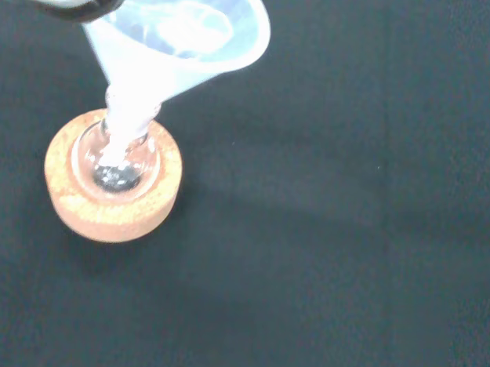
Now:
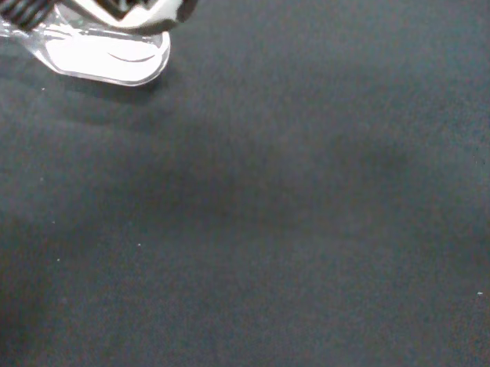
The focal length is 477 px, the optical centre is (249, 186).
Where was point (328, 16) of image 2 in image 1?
[306, 23]
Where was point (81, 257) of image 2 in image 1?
[208, 146]
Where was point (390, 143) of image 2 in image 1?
[341, 98]
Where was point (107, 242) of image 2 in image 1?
[218, 139]
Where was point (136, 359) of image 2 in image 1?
[244, 190]
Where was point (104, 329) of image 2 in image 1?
[227, 177]
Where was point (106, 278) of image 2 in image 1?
[222, 156]
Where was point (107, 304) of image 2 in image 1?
[226, 167]
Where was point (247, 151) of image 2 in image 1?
[276, 98]
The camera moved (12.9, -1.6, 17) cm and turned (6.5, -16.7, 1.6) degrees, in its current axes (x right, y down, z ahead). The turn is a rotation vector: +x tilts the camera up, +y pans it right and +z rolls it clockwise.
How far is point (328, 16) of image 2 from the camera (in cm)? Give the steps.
Same point in image 1: (306, 23)
Lens distortion: small
Without the rotation = (306, 23) rotated by (-6.5, 16.7, -1.6) degrees = (448, 68)
Parallax in x = 448 - 328 = 120 px
Pixels from centre = 448 - 249 = 199 px
Depth = (focal length * move right - pixels from centre * move ahead) / parallax = (477 * 12.9 - 199 * 17) / 120 = (6153.3 - 3383) / 120 = 2770.3 / 120 = 23.1 cm
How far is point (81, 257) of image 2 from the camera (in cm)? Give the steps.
Same point in image 1: (208, 146)
Lens distortion: small
Without the rotation = (208, 146) rotated by (-6.5, 16.7, -1.6) degrees = (348, 200)
Parallax in x = 348 - 81 = 267 px
Pixels from centre = 348 - 249 = 99 px
Depth = (focal length * move right - pixels from centre * move ahead) / parallax = (477 * 12.9 - 99 * 17) / 267 = (6153.3 - 1683) / 267 = 4470.3 / 267 = 16.7 cm
